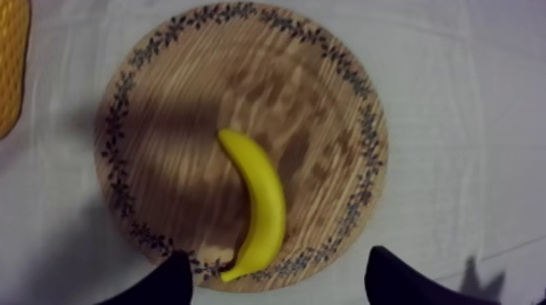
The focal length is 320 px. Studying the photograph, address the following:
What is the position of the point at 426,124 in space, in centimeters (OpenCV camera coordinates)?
(20.5, -4.1, 38.2)

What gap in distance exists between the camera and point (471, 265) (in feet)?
1.275

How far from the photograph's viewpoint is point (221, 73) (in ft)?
1.158

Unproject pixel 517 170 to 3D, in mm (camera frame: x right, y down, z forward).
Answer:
(415, 27, 414)

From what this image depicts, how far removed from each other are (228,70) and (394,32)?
22.9 cm

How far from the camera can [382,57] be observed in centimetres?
37.8

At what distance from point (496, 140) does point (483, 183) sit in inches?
2.94

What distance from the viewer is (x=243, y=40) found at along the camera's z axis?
0.354 m

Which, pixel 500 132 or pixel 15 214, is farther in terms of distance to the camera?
pixel 500 132

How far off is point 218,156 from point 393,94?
0.758ft

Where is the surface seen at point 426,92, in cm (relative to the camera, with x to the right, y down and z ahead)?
(20.8, -8.6, 38.5)

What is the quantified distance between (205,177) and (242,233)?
75 millimetres

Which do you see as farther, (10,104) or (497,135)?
(497,135)

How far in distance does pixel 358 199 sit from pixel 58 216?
369 millimetres

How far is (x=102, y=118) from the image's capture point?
1.089 feet

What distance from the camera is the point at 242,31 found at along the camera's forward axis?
354mm

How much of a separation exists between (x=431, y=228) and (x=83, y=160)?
17.91 inches

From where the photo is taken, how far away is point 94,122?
1.095ft

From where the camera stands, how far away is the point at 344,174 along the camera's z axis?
0.350 meters

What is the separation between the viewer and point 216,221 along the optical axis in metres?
0.342
